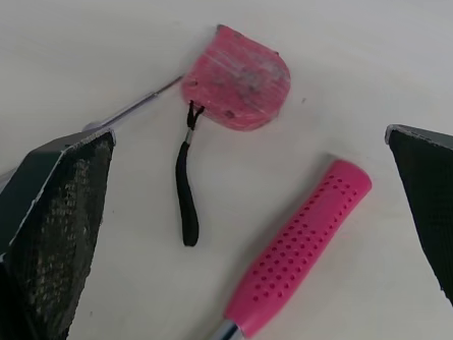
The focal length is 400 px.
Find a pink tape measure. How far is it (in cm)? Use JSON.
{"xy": [234, 88], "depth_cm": 22.6}
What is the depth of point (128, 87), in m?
0.231
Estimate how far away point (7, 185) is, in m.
0.065
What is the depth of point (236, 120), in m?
0.218
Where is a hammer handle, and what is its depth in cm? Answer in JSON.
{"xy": [293, 259], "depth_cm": 18.0}
